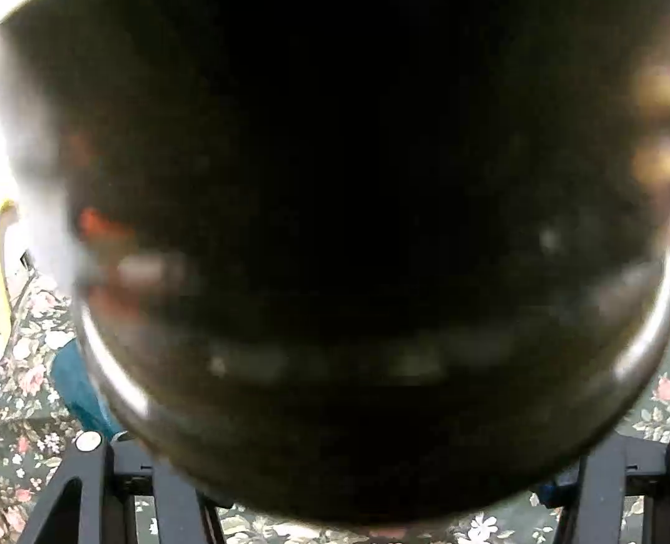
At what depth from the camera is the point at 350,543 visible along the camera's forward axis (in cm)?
21.2

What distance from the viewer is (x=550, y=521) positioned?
0.617ft

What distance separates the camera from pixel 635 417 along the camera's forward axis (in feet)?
0.702

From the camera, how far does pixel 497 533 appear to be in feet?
0.640

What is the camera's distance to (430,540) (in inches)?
7.99

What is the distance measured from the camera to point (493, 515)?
8.02 inches

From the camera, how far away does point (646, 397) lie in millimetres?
221
